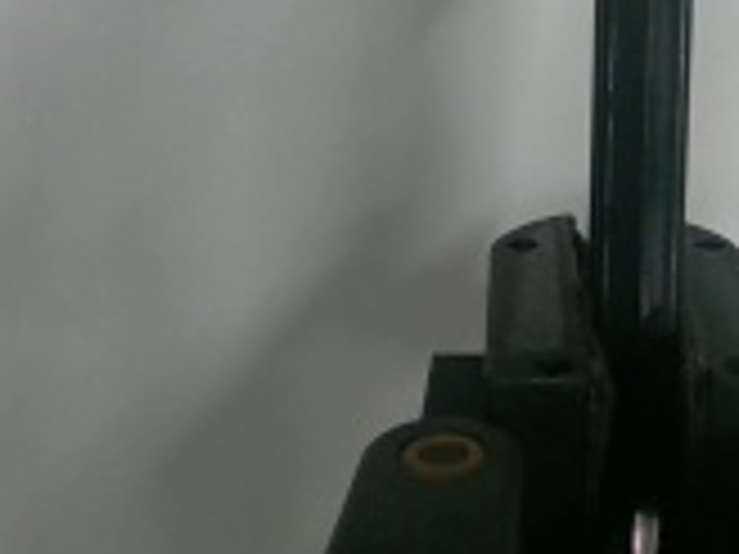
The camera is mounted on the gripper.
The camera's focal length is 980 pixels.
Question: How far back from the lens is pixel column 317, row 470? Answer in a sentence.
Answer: Pixel column 317, row 470 is at a depth of 19.9 centimeters.

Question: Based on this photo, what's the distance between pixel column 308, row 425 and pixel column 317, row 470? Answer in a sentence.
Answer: Pixel column 308, row 425 and pixel column 317, row 470 are 1.0 centimeters apart.

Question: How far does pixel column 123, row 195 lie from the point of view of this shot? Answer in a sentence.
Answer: In this image, the depth of pixel column 123, row 195 is roughly 19.3 centimeters.

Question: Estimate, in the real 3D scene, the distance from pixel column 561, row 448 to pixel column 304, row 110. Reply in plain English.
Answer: Straight-line distance, pixel column 561, row 448 to pixel column 304, row 110: 12.3 centimeters.

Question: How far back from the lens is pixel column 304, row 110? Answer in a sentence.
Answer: Relative to the camera, pixel column 304, row 110 sits at a depth of 18.9 centimeters.

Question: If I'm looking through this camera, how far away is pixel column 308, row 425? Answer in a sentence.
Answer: Relative to the camera, pixel column 308, row 425 sits at a depth of 19.8 centimeters.

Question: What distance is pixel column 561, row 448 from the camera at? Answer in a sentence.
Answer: Looking through the camera, pixel column 561, row 448 is about 7.8 centimeters away.

